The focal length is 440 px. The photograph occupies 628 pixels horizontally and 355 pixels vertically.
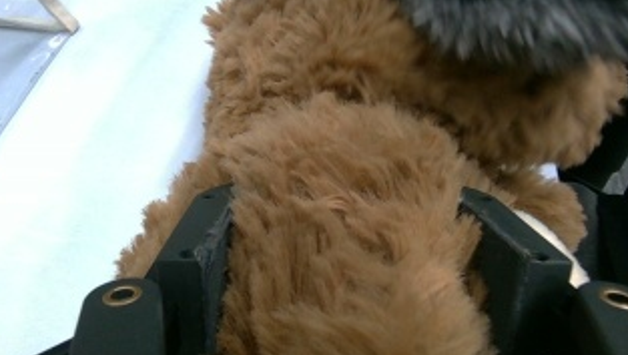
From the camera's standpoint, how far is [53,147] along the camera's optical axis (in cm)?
23.8

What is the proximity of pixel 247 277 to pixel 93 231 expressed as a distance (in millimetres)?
161

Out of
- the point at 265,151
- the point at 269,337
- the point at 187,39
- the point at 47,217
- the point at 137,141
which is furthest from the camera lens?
the point at 187,39

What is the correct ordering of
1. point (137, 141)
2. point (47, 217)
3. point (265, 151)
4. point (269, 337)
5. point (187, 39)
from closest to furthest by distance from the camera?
point (269, 337), point (265, 151), point (47, 217), point (137, 141), point (187, 39)

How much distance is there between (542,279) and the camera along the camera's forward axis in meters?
0.07

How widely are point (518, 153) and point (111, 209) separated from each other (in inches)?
7.40

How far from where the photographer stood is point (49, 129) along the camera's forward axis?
24.5cm

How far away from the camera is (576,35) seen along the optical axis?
10.8 centimetres

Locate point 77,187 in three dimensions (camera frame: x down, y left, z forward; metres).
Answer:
(0.005, 0.124, 0.223)

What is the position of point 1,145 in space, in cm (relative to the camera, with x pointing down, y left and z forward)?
(-1.8, 17.4, 23.6)

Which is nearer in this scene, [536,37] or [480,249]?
[480,249]

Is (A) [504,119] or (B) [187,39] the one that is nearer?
(A) [504,119]

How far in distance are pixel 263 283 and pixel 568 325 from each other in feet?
0.17

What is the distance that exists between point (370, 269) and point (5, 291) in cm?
19.1

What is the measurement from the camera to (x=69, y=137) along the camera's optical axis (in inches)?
9.53

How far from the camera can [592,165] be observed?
0.48 m

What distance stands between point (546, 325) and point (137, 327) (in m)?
0.07

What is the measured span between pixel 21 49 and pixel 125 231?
0.544 ft

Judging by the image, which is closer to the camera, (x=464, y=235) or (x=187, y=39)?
(x=464, y=235)

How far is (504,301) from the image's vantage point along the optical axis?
75 millimetres

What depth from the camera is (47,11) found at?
0.30m

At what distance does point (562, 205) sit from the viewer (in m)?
0.13

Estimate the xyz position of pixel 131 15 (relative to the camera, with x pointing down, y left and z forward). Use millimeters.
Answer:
(-115, 130, 308)
